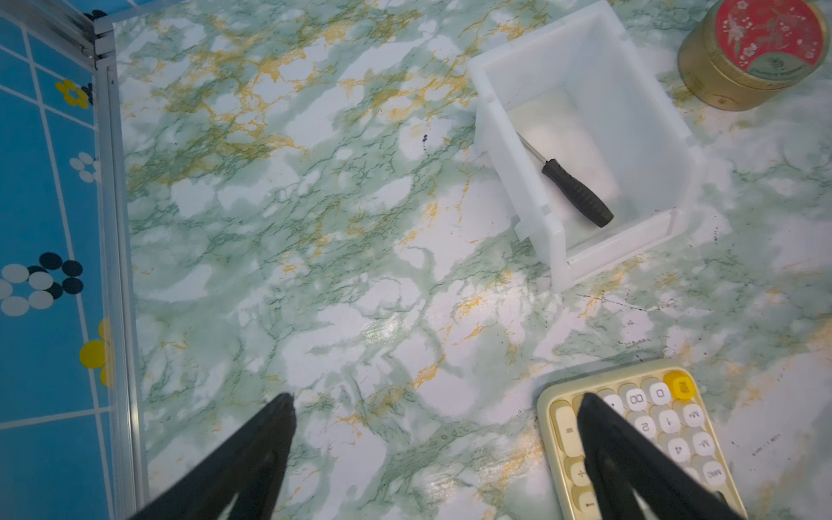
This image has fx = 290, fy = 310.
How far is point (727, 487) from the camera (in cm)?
21.8
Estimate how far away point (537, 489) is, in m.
0.244
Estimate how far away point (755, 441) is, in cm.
24.0
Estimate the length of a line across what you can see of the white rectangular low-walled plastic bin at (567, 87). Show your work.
Actual size ~ 18.6 cm
Edge pixels: (531, 32), (638, 252)
Apparent size = sqrt((638 - 531)**2 + (252 - 32)**2) = 245 px
